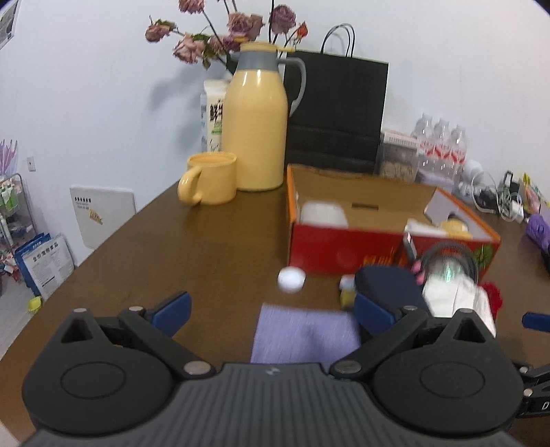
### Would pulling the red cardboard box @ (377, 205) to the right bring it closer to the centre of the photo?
no

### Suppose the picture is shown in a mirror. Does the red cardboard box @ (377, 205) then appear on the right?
no

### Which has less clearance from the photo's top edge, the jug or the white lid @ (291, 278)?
the jug

